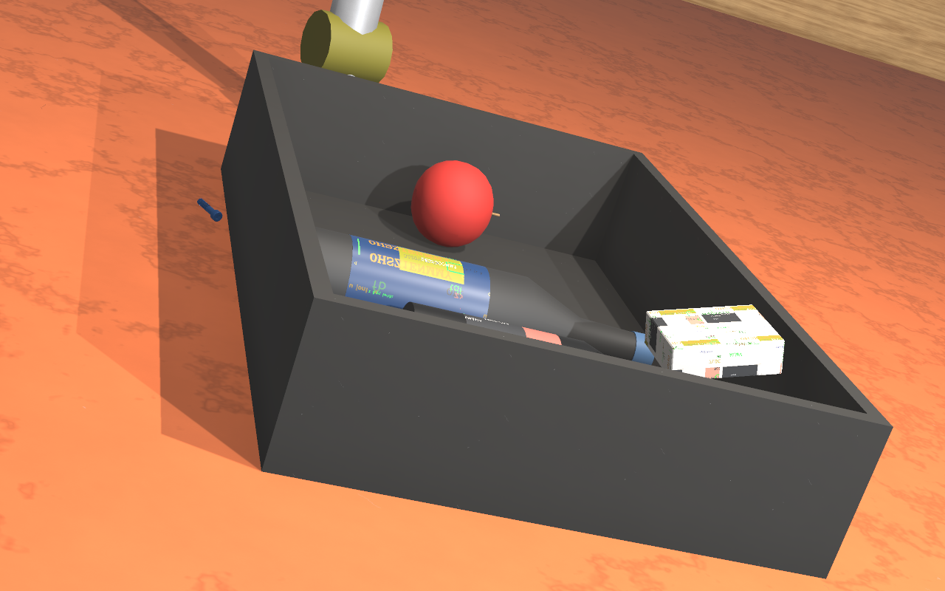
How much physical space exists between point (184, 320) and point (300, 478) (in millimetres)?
223

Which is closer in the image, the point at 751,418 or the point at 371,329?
the point at 371,329

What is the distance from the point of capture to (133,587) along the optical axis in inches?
32.96

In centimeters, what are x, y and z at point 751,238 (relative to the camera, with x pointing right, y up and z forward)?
(33.5, 6.9, 194.2)

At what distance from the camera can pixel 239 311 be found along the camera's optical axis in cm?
122.8

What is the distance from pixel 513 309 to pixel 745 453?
245 mm

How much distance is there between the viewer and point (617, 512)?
1059 mm

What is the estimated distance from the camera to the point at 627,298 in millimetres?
1532

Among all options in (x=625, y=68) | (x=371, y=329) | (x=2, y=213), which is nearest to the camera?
(x=371, y=329)

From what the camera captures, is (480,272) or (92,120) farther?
(92,120)

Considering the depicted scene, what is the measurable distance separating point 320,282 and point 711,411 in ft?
0.875

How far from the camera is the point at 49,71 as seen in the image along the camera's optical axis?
166.8 centimetres

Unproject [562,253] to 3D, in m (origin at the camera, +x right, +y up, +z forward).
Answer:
(0.091, 0.043, 1.628)

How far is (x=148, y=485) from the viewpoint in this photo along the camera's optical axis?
940 mm

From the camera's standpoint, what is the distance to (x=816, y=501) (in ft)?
3.562

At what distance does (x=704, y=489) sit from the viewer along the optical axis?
1065mm

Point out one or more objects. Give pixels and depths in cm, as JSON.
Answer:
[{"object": "box", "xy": [715, 341], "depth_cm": 115.3}]

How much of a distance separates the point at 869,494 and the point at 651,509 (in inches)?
11.68
